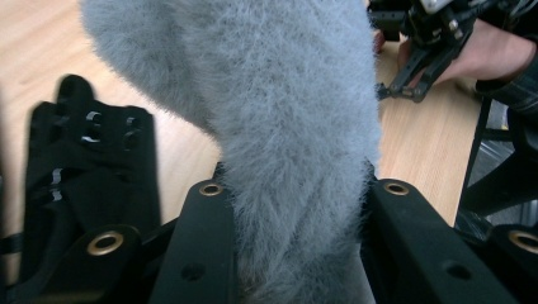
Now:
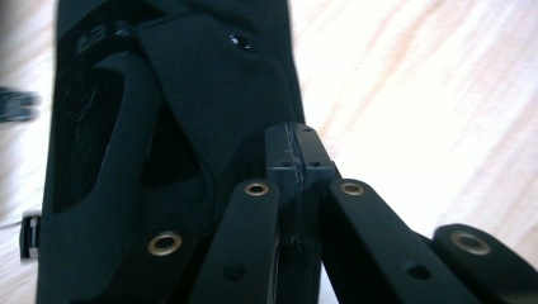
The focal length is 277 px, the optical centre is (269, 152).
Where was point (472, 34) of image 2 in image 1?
hidden
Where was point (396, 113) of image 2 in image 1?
hidden
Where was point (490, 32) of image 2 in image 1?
hidden
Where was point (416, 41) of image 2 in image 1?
hidden
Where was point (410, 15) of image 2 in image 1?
hidden
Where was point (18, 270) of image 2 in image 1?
out of view
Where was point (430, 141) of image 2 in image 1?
hidden
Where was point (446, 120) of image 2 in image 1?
hidden
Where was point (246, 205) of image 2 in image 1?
on the gripper
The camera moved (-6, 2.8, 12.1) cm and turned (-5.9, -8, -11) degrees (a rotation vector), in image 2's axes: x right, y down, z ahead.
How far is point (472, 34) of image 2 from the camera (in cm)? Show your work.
Match in image 1: hidden, so can't triangulate
Depth ~ 15.1 cm
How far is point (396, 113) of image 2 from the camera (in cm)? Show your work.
Match in image 1: hidden, so can't triangulate
Depth ~ 12.9 cm
